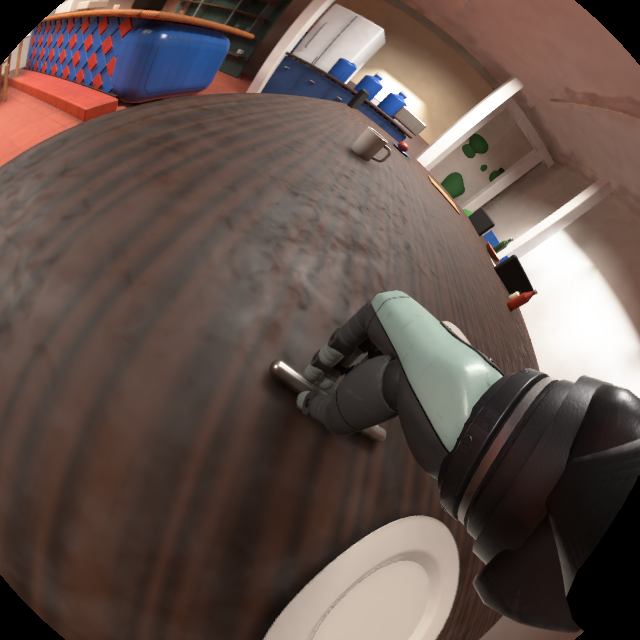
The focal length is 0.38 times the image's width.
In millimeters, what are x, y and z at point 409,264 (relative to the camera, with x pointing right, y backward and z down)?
(172, -445, -107)

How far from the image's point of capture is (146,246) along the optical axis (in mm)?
166

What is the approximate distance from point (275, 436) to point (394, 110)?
3.86 metres

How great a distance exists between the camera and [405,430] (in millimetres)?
81

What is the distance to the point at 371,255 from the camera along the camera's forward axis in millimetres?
368

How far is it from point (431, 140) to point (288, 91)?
259.1 cm

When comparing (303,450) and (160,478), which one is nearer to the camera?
(160,478)

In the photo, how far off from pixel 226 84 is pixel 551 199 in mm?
5741

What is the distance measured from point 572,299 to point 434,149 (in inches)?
106.45

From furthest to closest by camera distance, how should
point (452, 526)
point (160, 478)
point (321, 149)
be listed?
1. point (321, 149)
2. point (452, 526)
3. point (160, 478)

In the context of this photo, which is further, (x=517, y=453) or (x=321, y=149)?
(x=321, y=149)

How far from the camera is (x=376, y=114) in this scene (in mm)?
2407

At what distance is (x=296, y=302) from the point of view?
0.24 meters

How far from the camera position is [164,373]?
14.0 cm

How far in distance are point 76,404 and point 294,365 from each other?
0.17m

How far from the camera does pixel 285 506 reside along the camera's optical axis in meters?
0.14

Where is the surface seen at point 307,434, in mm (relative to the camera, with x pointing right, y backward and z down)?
(-10, -181, 91)

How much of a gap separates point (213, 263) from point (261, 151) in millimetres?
269

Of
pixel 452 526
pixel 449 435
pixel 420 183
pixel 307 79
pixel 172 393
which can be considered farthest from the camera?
pixel 307 79

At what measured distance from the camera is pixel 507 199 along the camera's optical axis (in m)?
3.67

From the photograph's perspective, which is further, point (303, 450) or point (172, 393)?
point (303, 450)

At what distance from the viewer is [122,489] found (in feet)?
0.29

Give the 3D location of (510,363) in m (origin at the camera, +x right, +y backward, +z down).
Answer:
(0.685, -0.692, 0.156)
